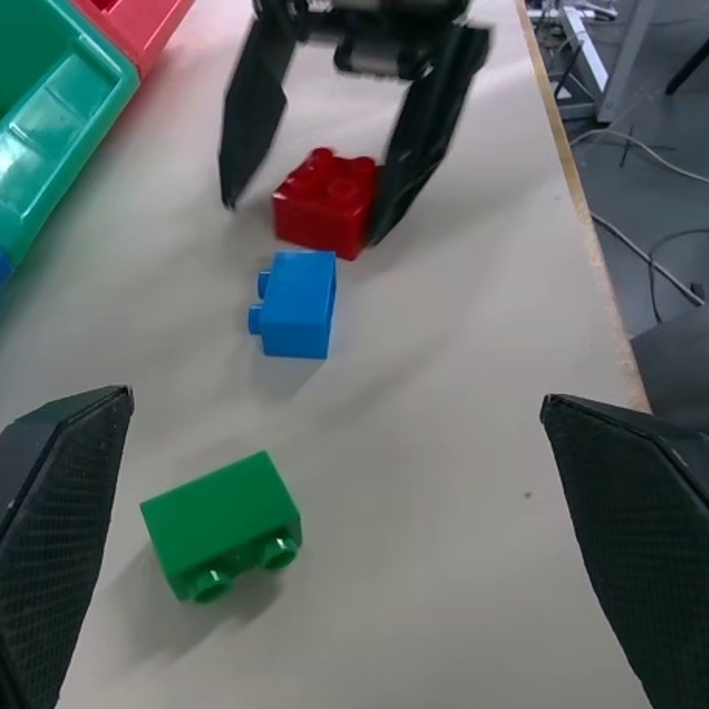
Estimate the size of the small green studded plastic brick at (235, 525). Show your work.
Physical size ~ 3.1 cm
Endpoints: (159, 559), (292, 501)
Apparent size = sqrt((292 - 159)**2 + (559 - 501)**2) = 145 px
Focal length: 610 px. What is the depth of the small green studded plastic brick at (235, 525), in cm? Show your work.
Distance = focal length * physical size / apparent size = 610 * 3.1 / 145 = 13.0 cm
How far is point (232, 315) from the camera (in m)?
0.20
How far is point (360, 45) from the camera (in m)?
0.21
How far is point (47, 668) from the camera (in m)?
0.07
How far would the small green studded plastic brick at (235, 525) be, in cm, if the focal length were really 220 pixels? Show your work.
Distance = focal length * physical size / apparent size = 220 * 3.1 / 145 = 4.7 cm
